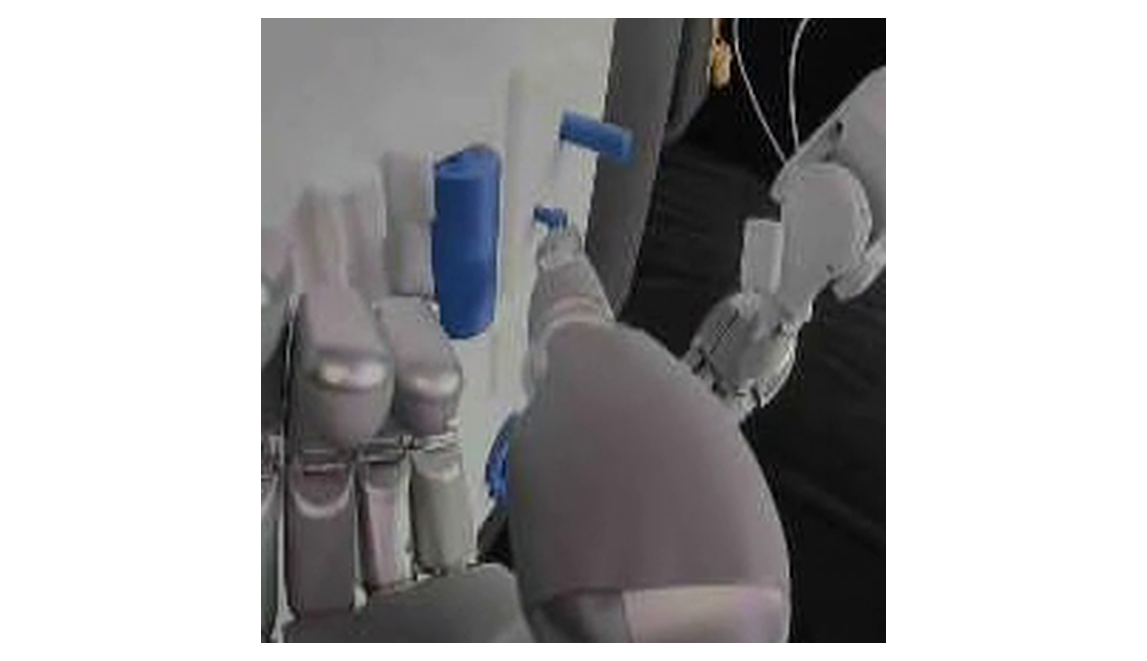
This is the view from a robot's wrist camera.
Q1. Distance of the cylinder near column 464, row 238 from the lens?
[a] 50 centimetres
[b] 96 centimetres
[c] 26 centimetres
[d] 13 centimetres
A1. d

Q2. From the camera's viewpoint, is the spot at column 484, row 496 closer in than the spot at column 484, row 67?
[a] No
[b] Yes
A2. a

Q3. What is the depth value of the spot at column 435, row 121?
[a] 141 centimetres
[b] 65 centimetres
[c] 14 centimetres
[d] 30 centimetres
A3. c

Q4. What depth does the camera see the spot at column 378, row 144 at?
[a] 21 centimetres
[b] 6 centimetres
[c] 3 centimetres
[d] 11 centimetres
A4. d

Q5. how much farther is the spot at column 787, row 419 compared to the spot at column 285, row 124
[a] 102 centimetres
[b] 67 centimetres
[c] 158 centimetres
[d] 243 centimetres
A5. a

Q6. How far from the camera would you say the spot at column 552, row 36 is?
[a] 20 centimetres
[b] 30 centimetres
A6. a

